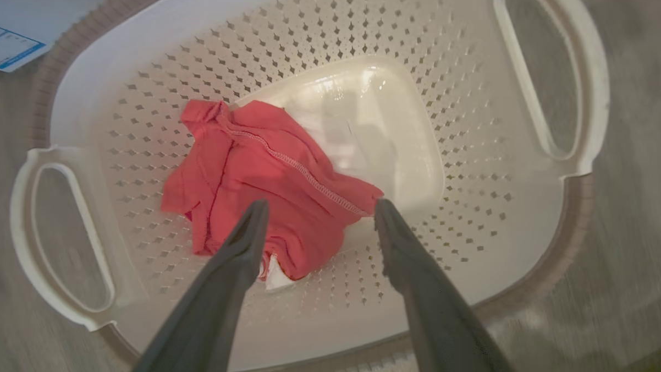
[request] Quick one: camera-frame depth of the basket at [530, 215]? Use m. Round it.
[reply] Roughly 0.16m
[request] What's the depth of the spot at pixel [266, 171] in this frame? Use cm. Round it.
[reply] Roughly 27cm
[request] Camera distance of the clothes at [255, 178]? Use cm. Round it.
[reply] Roughly 27cm
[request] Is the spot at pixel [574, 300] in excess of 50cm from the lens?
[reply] Nope
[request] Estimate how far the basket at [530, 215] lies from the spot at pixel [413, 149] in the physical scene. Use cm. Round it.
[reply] Roughly 15cm
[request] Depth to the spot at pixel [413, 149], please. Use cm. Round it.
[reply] Roughly 29cm
